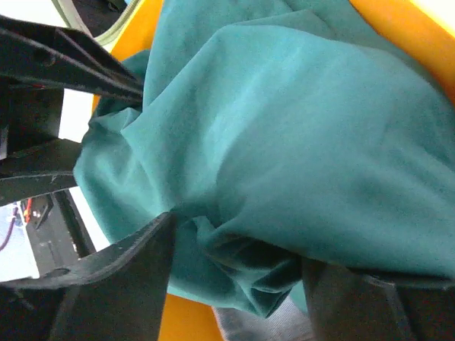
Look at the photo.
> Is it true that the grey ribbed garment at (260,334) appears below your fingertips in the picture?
yes
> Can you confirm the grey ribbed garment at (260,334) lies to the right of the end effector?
yes
